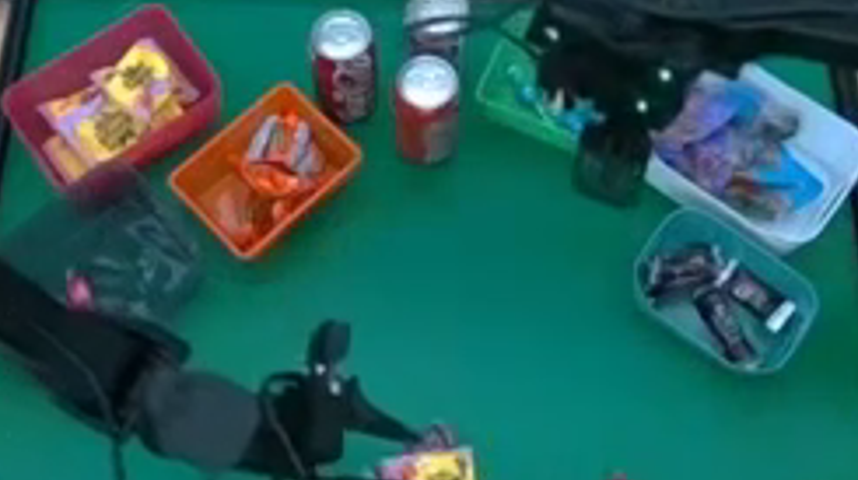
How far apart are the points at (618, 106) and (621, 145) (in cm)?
3.1
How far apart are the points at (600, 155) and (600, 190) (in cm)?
2.8
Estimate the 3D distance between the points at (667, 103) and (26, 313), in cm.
48.1
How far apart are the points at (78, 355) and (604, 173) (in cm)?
40.9
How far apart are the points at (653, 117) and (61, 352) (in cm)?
46.9
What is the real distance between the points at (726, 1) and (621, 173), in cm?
19.1
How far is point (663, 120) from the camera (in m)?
0.876
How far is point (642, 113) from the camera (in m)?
0.861
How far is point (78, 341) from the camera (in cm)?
76.4
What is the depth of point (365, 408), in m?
0.845
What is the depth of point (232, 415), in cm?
72.6
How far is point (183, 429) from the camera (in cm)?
71.6
